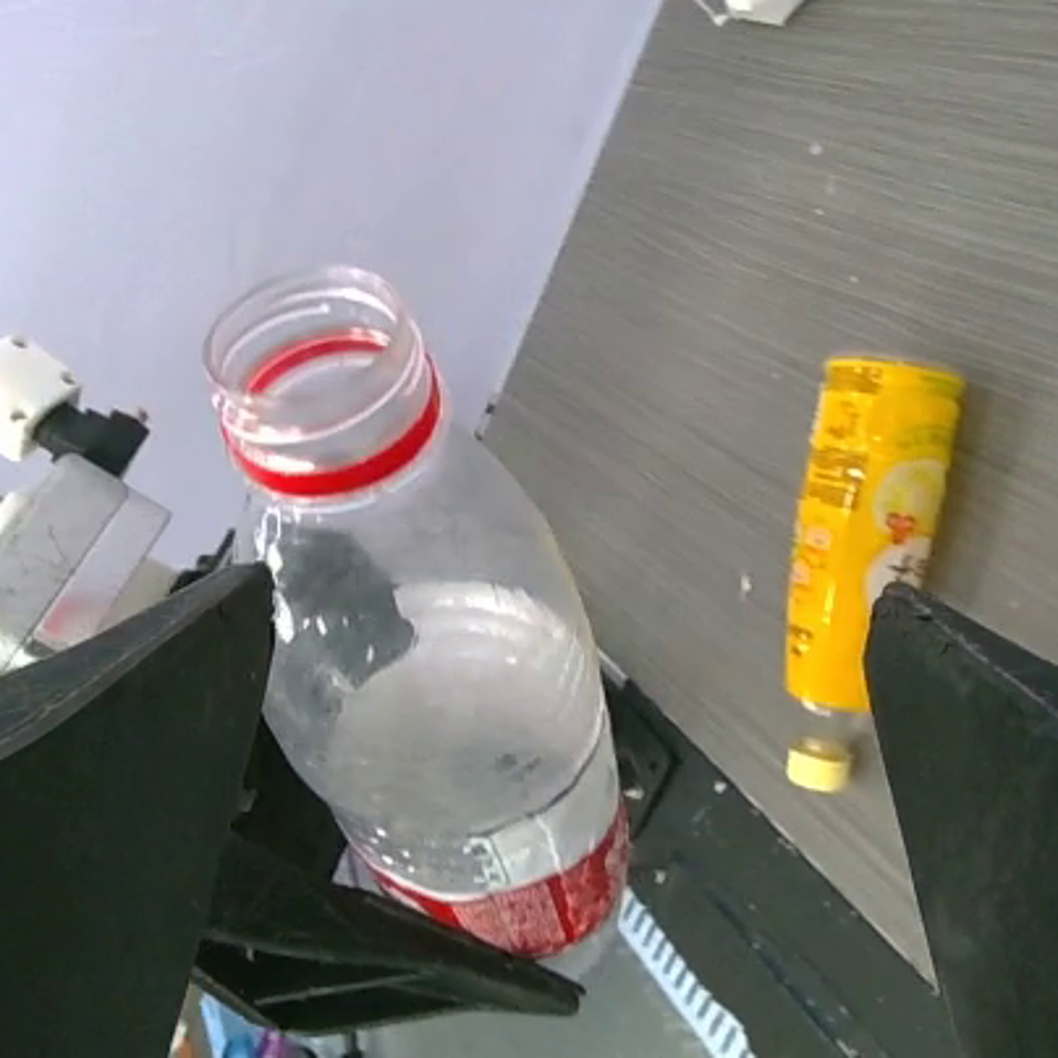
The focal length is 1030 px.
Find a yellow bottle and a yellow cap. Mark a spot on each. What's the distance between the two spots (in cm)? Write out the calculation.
Yellow bottle: pixel (883, 430), depth ≈ 48.1 cm
Yellow cap: pixel (820, 766), depth ≈ 50.7 cm
Difference in the image plane ≈ 16.7 cm
Depth difference = 50.7 - 48.1 = 2.6 cm
Straight-line distance = √(difference in the image plane² + depth difference²) = √(16.7² + 2.6²) = 16.9 cm
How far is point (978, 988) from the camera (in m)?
0.105
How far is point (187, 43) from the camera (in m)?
0.689
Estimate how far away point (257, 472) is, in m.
0.138
